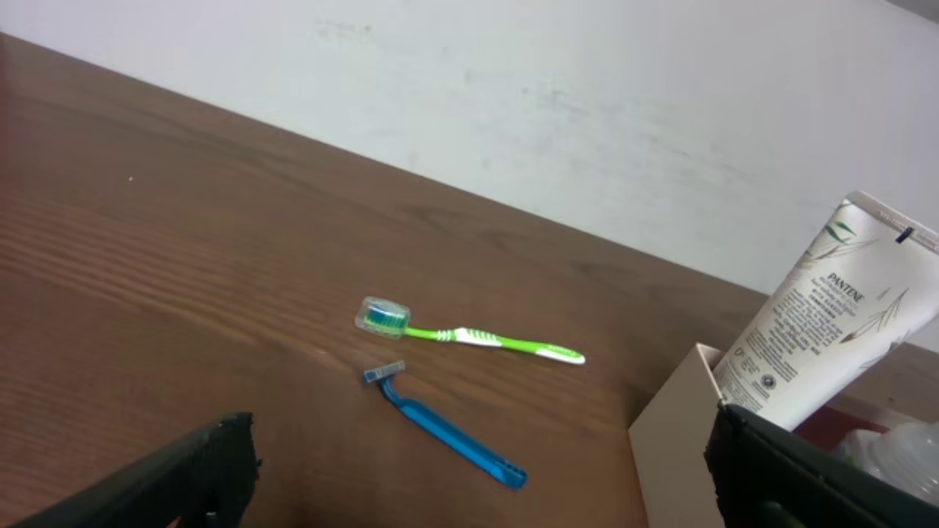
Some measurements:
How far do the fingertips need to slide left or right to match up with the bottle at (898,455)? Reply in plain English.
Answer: That's 219 mm right.
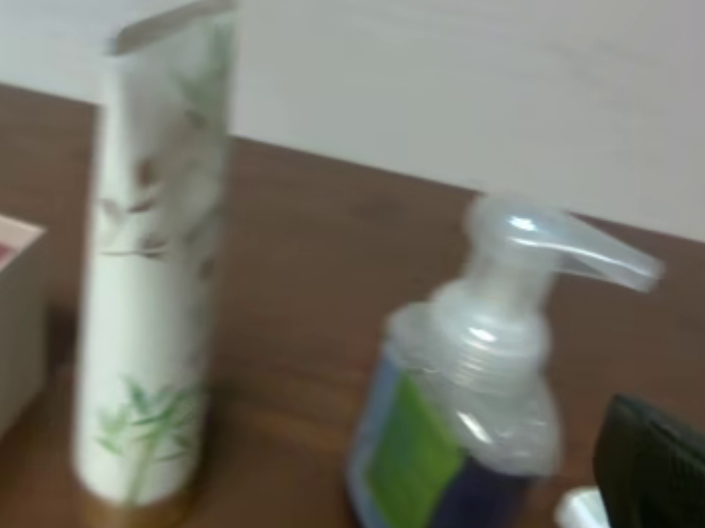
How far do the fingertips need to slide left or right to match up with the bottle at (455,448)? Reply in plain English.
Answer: That's 60 mm right.
